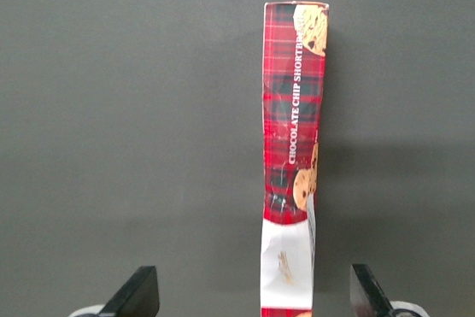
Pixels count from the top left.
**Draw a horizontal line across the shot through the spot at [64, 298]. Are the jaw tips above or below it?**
Above

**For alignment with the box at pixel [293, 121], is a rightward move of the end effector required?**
Yes

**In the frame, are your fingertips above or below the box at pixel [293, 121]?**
Below

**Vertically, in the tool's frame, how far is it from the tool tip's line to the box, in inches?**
3 inches up

